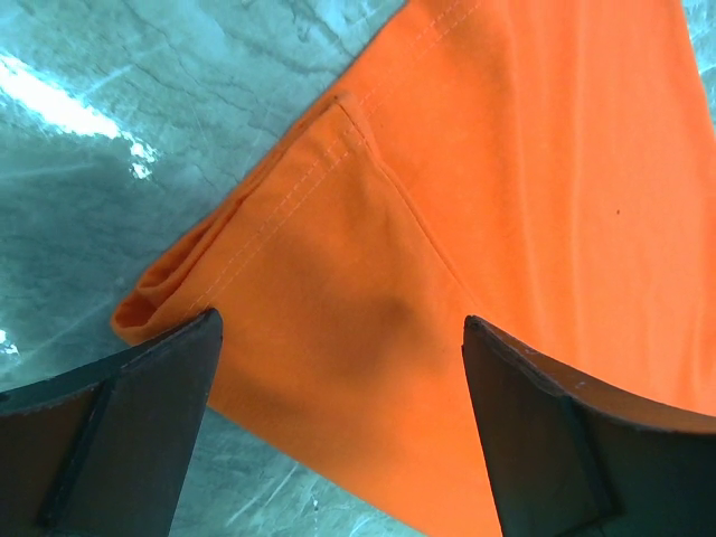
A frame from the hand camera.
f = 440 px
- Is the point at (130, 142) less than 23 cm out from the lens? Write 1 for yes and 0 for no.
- 1
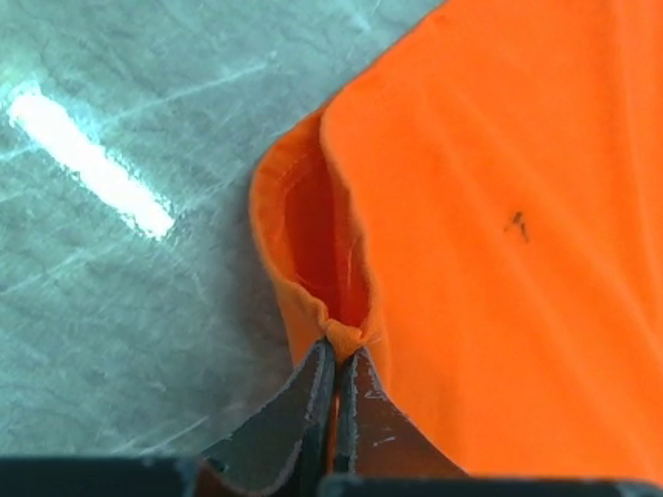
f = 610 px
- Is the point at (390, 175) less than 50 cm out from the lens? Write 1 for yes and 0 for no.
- 1
